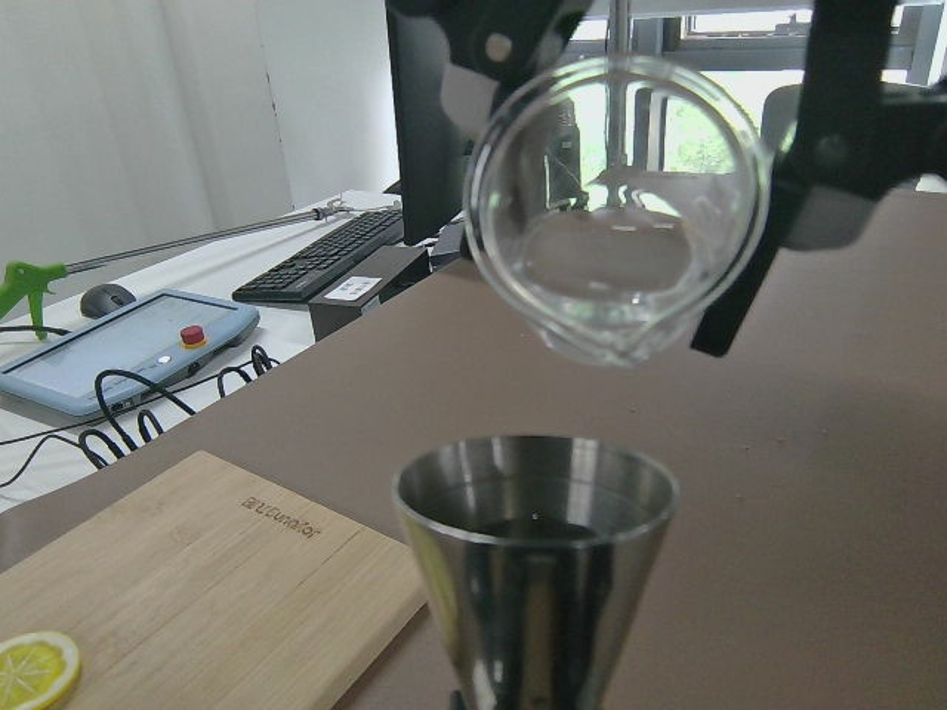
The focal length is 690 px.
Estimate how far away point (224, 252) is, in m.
1.32
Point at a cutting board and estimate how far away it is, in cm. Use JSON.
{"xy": [215, 590], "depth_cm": 40.9}
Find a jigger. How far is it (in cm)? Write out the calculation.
Pixel: (508, 607)
Edges: (422, 573), (647, 573)
Apparent span = 647 - 422 = 225 px
Real span ≈ 3.5 cm
Distance from the camera = focal length * real span / apparent span = 690 * 3.5 / 225 = 10.7 cm
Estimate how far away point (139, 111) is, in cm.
228.2
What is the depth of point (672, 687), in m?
0.35
